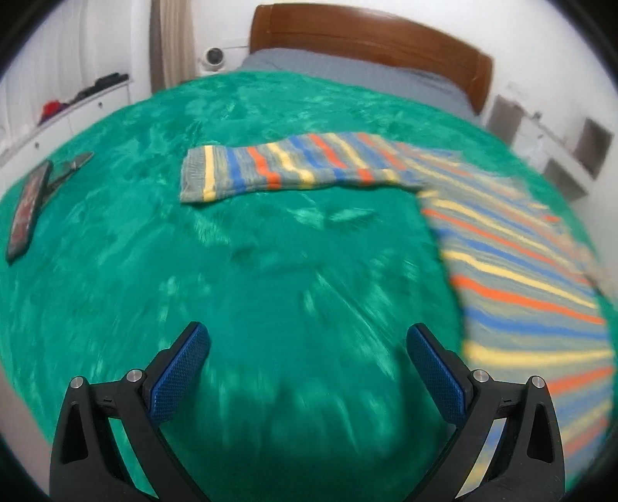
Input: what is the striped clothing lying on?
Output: the green bed cover
Input: distance camera the green fuzzy blanket @ (270, 270)
Reply in plain English.
Output: The green fuzzy blanket @ (270, 270) lies at roughly 14.5 centimeters from the camera.
Input: Can you tell if the point at (407, 97) is more than 47 centimeters away from the camera?
Output: Yep
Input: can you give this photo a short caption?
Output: gripper reaching over a bed with laundry
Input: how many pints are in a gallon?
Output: there are 8 pints in a gallon.
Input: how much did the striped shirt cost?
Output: i can't tell what it cost from a photo.
Input: Quick one: the point at (276, 338) nearer the lens than the point at (260, 457)?
Output: Nope
